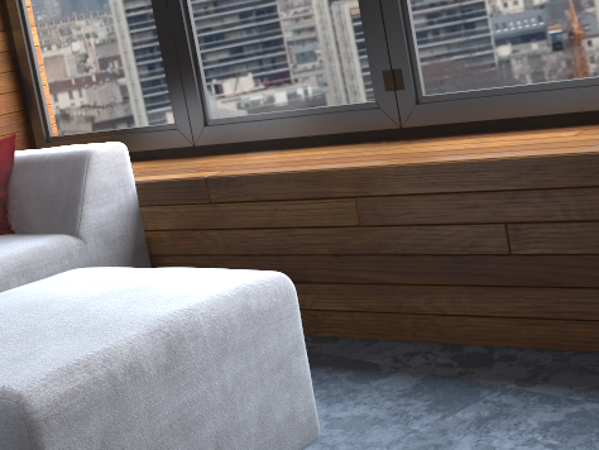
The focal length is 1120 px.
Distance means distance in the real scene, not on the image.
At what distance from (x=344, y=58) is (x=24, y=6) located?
5.51 feet

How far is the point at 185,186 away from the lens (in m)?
3.75

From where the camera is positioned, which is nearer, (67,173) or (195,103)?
(67,173)

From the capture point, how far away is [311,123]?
3.93m

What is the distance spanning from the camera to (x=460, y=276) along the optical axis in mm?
3168

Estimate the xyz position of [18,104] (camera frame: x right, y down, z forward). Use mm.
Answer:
(-1236, -530, 4880)

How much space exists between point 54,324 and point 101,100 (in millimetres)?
2349

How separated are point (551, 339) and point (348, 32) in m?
1.30

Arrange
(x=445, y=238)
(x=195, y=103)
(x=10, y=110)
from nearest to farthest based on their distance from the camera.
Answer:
(x=445, y=238) < (x=195, y=103) < (x=10, y=110)

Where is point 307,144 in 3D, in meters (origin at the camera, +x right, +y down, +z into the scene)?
(0.03, -0.29, 3.98)

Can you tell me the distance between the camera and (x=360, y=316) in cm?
343

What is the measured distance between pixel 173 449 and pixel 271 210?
1379 mm

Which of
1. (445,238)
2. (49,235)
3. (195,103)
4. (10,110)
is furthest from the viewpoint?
(10,110)

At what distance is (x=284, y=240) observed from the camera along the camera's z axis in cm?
354

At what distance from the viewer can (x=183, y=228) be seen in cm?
380

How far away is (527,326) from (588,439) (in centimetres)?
65

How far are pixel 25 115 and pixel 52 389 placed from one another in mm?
3052

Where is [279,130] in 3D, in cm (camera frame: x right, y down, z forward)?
(-7, -34, 403)

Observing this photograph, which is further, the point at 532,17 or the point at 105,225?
the point at 105,225

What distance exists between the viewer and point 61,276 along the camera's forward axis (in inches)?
115

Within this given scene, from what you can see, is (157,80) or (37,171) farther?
(157,80)

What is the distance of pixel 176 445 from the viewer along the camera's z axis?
2.27m

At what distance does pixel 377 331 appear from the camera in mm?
3405
